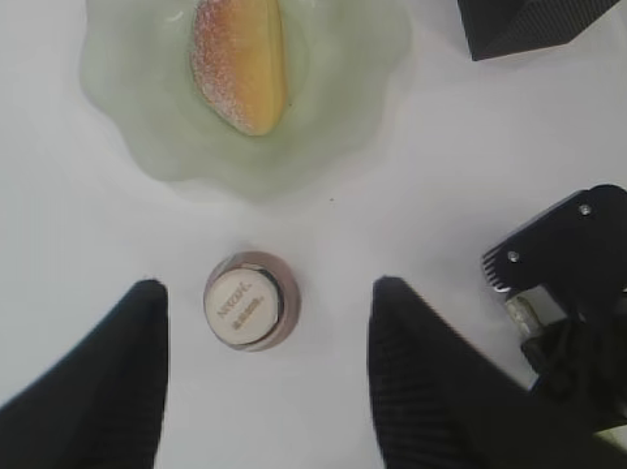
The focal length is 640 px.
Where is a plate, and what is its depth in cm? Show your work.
Position in the image: (360, 22)
Opposite edges: (86, 5), (394, 69)
Size in pixels = √((394 − 86)² + (69 − 5)²) = 315 px
Actual size ≈ 21.0 cm
Depth = focal length × actual size ÷ size in pixels = 640 × 21.0 ÷ 315 = 42.7 cm
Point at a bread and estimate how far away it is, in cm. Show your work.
Position in the image: (239, 48)
Opposite edges: (191, 57), (284, 47)
Size in pixels = √((284 − 191)² + (57 − 47)²) = 94 px
Actual size ≈ 6.3 cm
Depth = focal length × actual size ÷ size in pixels = 640 × 6.3 ÷ 94 = 42.9 cm
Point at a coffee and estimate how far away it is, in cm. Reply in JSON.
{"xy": [249, 302], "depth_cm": 28.0}
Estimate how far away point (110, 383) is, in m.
0.082
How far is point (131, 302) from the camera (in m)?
0.106
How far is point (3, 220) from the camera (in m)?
0.464
